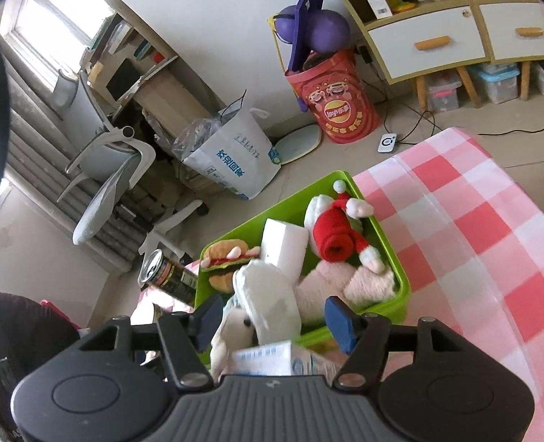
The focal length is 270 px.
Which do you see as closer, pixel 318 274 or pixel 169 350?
pixel 169 350

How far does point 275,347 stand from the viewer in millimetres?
190

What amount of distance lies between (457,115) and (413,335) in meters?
0.998

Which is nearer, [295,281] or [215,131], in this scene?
[295,281]

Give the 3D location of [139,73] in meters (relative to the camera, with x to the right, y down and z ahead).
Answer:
(-0.786, -0.893, 1.276)

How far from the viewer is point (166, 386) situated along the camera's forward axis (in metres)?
0.049

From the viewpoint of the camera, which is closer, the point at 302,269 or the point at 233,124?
the point at 302,269

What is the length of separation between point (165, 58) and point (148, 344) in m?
1.374

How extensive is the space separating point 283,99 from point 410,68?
65.5 centimetres

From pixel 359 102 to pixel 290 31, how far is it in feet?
1.207

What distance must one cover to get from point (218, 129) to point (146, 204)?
89.0 cm

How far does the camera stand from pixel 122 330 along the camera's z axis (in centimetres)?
7.2

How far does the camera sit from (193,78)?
1.227m

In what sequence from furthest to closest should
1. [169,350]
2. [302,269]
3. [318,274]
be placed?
[302,269], [318,274], [169,350]

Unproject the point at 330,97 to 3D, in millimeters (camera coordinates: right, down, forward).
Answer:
(210, -450, 879)

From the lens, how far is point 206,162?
1089mm

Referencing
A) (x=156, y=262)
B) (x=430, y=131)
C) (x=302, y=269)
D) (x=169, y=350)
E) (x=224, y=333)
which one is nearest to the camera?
(x=169, y=350)

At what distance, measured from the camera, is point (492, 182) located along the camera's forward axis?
0.252 meters

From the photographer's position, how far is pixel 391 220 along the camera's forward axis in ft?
1.057

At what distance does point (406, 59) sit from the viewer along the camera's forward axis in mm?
649

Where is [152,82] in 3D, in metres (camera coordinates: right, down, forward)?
(-0.574, -0.679, 1.077)

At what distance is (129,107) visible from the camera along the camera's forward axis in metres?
1.076

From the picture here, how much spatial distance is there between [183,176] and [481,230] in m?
1.405
